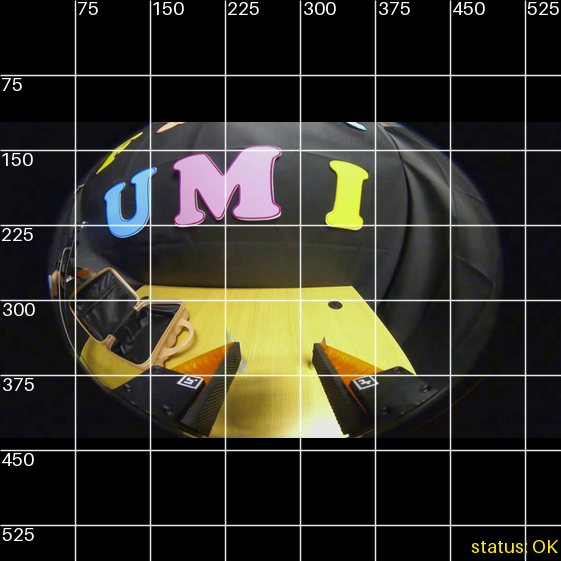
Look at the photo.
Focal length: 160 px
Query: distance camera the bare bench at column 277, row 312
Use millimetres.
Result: 501 mm.
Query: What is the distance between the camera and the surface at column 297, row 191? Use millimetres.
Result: 408 mm.
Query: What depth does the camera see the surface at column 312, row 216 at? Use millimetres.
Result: 463 mm.
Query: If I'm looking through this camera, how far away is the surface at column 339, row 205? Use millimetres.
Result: 446 mm.
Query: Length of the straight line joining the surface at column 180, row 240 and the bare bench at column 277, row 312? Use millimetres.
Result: 445 mm.
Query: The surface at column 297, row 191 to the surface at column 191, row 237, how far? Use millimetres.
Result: 389 mm.
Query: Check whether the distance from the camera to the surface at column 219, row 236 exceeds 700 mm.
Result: No.
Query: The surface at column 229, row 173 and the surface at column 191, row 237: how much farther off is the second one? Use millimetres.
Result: 108 mm.
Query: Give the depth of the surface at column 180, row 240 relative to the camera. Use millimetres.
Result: 442 mm.
